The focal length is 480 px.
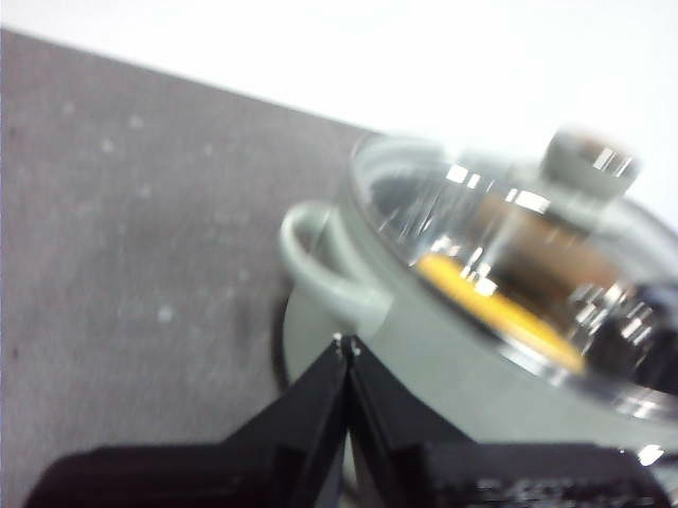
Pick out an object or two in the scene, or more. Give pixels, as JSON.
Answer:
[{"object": "lid", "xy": [509, 254]}, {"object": "yellow corn", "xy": [498, 312]}]

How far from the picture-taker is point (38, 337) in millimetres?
277

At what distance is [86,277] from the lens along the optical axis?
326mm

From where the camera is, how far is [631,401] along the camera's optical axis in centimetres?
18.9

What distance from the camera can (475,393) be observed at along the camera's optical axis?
0.638 feet

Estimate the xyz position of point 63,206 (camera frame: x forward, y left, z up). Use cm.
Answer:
(37.8, 22.2, 3.7)

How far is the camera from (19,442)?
228mm

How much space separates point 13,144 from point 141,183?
0.111 metres

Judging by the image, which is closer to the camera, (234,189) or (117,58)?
(234,189)

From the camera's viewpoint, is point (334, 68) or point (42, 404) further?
point (334, 68)

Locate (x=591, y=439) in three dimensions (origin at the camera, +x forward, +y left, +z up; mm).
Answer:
(192, -97, -74)

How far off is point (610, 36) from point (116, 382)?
899mm

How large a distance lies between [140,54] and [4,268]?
1.553 feet

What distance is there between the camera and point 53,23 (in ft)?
2.078

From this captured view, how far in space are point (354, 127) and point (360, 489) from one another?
73.2 centimetres

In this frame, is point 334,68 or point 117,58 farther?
point 334,68

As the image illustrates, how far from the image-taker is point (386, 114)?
0.809 meters

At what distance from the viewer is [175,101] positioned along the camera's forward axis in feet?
2.055
